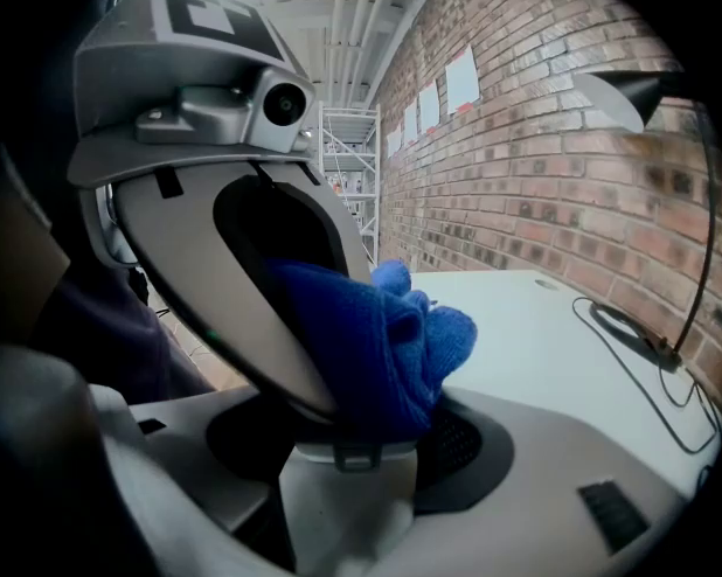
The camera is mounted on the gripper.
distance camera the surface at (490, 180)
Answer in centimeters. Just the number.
47.6
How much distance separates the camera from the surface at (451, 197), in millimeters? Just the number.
699
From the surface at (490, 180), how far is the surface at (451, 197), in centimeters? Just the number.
22.8
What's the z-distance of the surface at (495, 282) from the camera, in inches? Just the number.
11.5
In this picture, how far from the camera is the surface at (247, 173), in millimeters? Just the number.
63
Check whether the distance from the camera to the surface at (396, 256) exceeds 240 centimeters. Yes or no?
No
